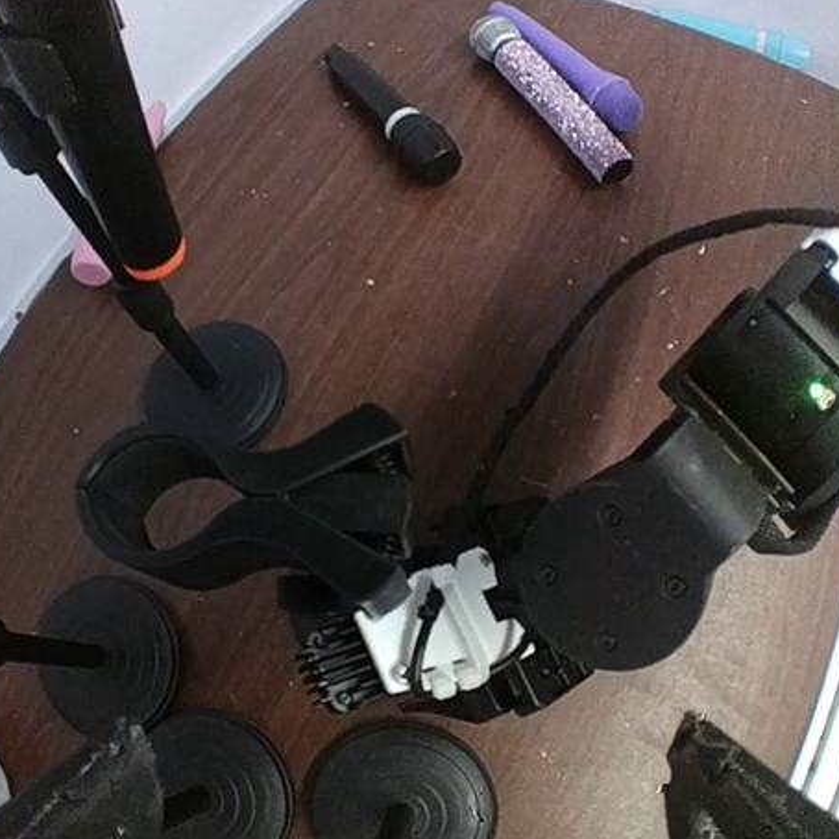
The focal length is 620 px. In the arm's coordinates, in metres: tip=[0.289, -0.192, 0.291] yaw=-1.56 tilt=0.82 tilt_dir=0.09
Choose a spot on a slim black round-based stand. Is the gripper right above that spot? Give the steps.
Slim black round-based stand: at (387, 767)
Going straight down, the gripper lands at: (453, 709)
Offset right in the picture: about -0.037 m
Offset up in the picture: about -0.035 m
Picture right, in the arm's axes = (cos(yaw), sin(yaw)) = (cos(-1.56), sin(-1.56)) = (0.011, -1.000)
Picture up, in the arm's axes = (-sin(yaw), cos(yaw)) = (1.000, 0.011)
Move = offset right * picture right + offset up * picture up = -0.037 * (0.011, -1.000) + (-0.035) * (1.000, 0.011) = (-0.035, 0.037) m
Target = tip + move = (0.289, -0.192) + (-0.035, 0.037) = (0.254, -0.155) m
Distance to move = sqrt((-0.035)^2 + 0.037^2) = 0.051 m
Lined up (within 0.02 m)? 0.051 >= 0.02, so no
